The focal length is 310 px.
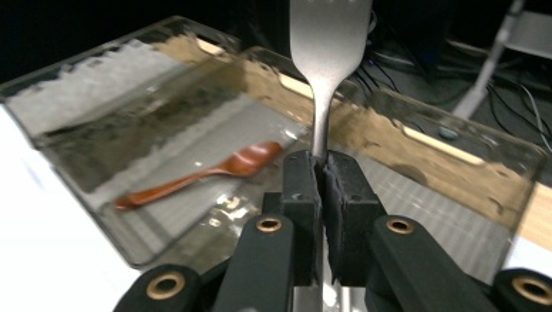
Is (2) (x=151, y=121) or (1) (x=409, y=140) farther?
(2) (x=151, y=121)

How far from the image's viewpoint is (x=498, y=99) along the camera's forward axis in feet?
4.66

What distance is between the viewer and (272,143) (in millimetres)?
348

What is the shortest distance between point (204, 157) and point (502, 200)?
12.49 inches

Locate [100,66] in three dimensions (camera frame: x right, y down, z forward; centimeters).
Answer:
(-24.9, -12.7, 44.3)

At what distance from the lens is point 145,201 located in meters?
0.33

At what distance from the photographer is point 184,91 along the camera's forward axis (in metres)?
0.37

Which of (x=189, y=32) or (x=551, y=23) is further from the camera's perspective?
(x=551, y=23)

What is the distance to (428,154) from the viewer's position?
32.0 cm

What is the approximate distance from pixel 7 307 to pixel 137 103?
213 mm

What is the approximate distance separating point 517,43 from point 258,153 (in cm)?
147.9

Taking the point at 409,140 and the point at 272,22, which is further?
the point at 272,22

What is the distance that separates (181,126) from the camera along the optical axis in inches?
15.55

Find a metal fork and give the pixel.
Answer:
[329,46]

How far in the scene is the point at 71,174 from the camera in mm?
329

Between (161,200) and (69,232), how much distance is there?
9.4cm

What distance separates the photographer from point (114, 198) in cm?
33.9

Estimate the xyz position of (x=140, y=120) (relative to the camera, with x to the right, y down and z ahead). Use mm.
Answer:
(-153, -40, 352)
